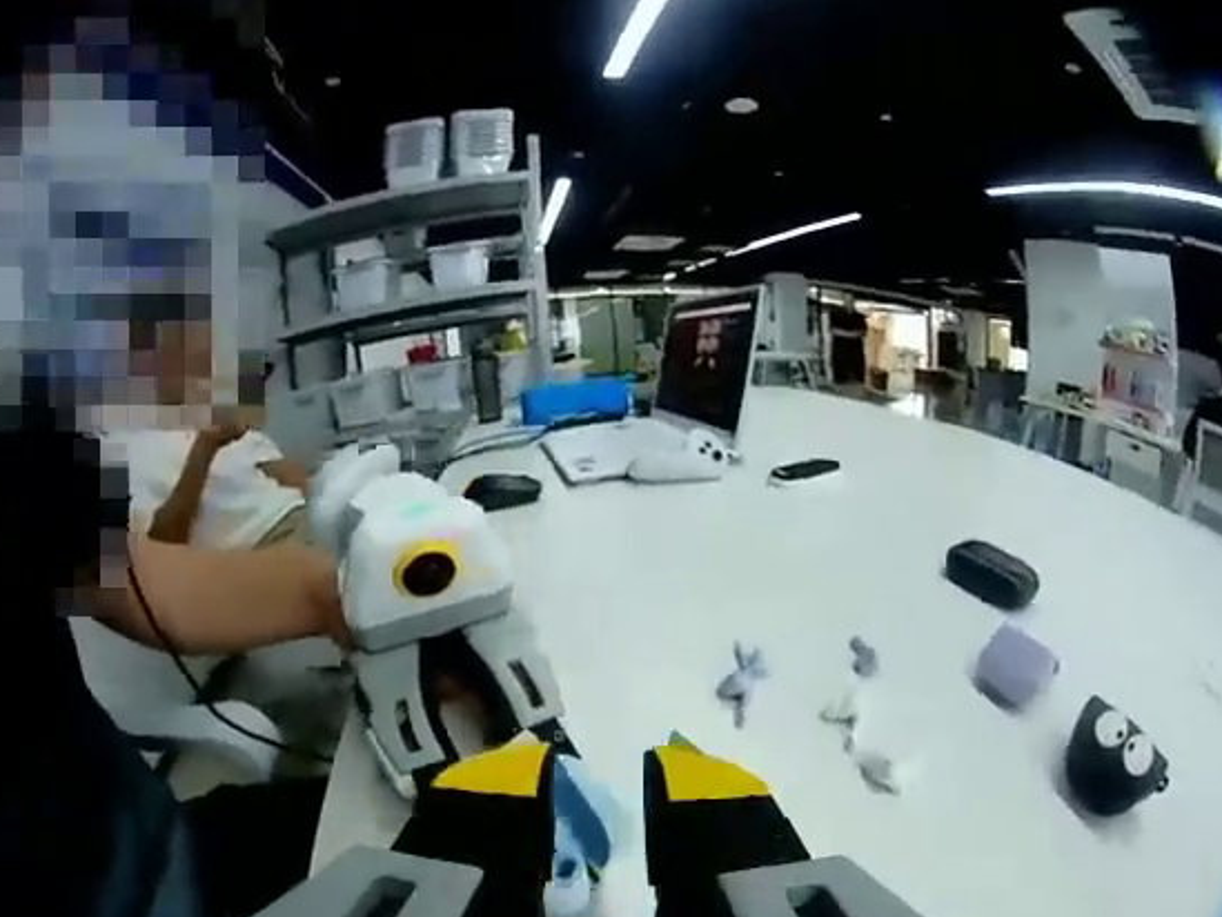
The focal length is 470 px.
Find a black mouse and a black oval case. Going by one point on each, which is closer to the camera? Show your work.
Black mouse: pixel (504, 490), depth ≈ 54.3 cm
Black oval case: pixel (991, 570), depth ≈ 27.6 cm
Depths: 27.6 < 54.3
Closer: black oval case
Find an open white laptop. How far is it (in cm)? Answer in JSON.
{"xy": [682, 397], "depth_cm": 80.3}
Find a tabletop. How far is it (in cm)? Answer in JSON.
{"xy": [648, 564], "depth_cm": 39.2}
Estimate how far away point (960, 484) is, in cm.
51.8
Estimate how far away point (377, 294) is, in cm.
180.2
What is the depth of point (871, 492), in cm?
51.2
